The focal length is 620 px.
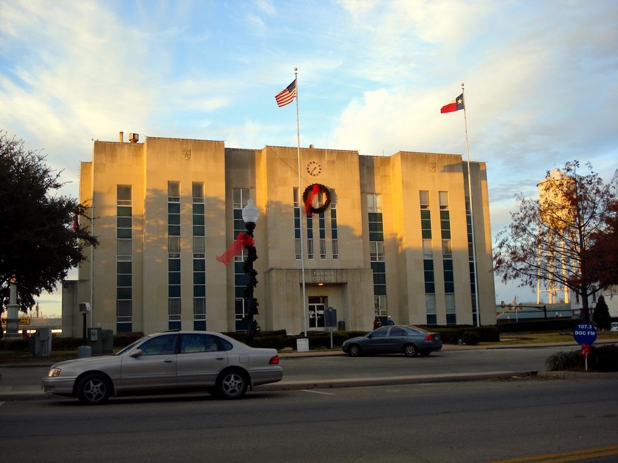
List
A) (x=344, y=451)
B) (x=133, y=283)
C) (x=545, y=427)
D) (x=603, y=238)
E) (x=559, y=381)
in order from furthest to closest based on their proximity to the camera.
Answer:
(x=133, y=283) → (x=603, y=238) → (x=559, y=381) → (x=545, y=427) → (x=344, y=451)

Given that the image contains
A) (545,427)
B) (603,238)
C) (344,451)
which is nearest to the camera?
(344,451)

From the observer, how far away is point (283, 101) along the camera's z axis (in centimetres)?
4066

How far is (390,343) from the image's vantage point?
26.8 metres

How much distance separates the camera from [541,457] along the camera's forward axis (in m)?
7.75

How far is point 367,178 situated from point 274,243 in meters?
10.5

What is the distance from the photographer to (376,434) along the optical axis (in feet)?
30.6

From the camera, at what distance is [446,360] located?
24750mm

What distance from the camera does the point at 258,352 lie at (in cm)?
1334

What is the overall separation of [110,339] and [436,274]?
30633 mm

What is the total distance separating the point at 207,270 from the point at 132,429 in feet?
124

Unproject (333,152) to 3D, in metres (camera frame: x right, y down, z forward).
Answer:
(2.00, -6.43, 51.00)

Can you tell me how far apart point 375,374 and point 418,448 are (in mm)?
11048

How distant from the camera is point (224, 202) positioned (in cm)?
4847

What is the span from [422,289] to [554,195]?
42.6ft

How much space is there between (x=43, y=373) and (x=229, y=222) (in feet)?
92.7

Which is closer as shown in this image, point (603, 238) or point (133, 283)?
point (603, 238)

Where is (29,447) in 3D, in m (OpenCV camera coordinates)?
(-3.83, 2.95, 8.55)

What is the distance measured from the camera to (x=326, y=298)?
163ft

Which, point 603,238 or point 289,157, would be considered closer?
point 603,238

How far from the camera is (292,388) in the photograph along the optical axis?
15383 millimetres

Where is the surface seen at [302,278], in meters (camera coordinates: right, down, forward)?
(-0.46, 3.41, 45.56)

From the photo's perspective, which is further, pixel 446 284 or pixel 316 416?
pixel 446 284
